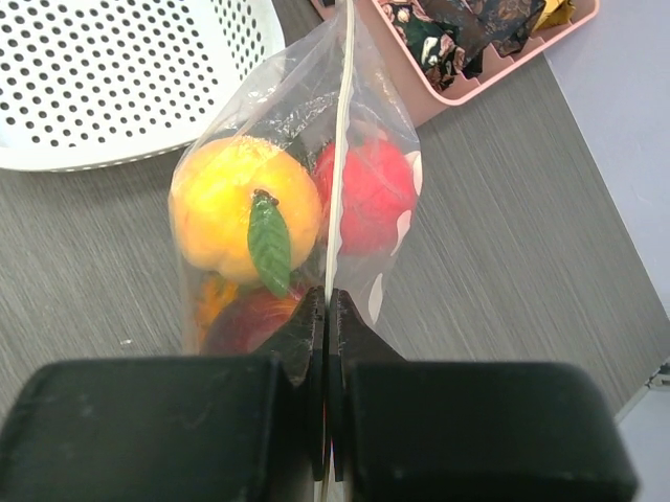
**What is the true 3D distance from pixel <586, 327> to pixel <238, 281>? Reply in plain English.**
As the crow flies, pixel <586, 327> to pixel <238, 281> is 47.9 centimetres.

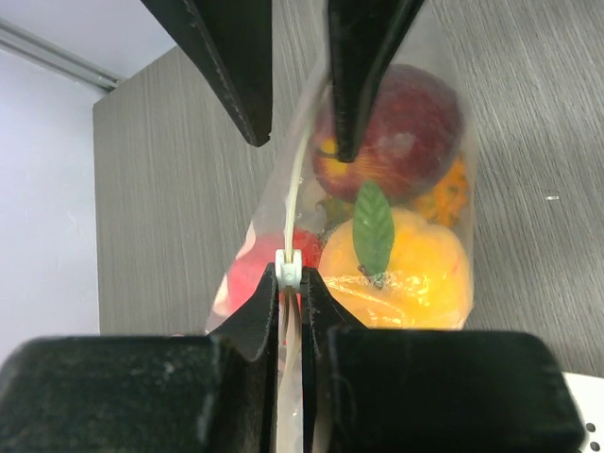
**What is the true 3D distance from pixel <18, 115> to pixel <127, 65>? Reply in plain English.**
As the crow flies, pixel <18, 115> to pixel <127, 65> is 18.7 centimetres.

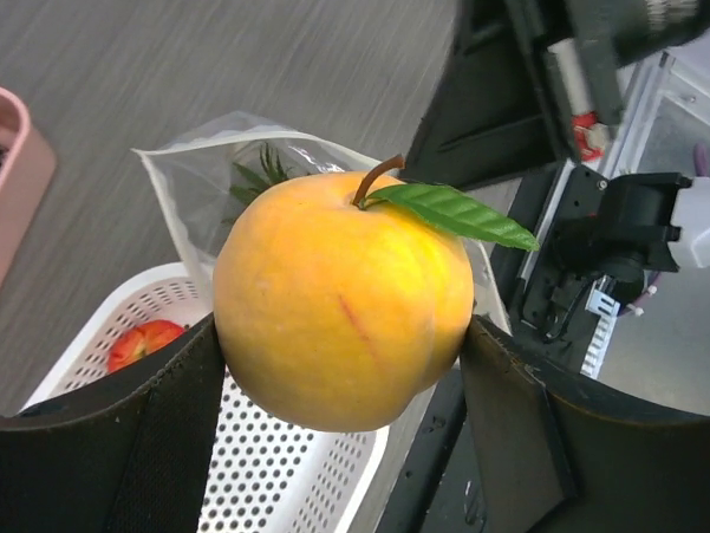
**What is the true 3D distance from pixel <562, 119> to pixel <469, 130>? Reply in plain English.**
As the crow flies, pixel <562, 119> to pixel <469, 130> is 4.1 centimetres.

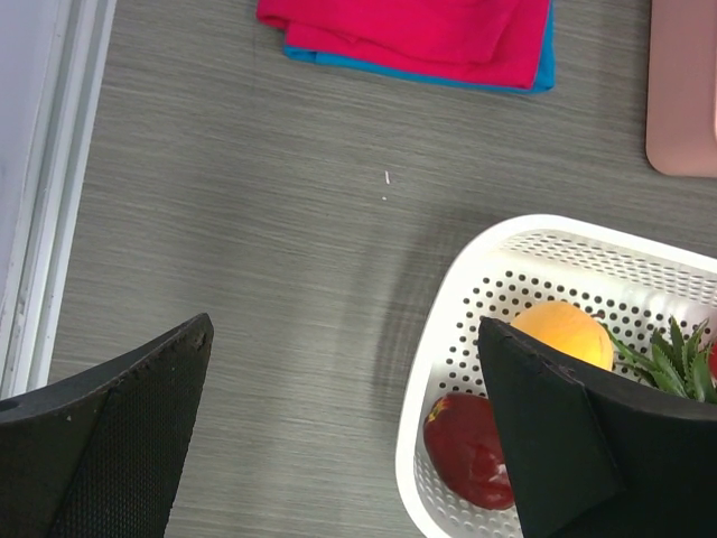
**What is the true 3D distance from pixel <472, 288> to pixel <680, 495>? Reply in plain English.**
As the crow flies, pixel <472, 288> to pixel <680, 495> is 31.4 centimetres.

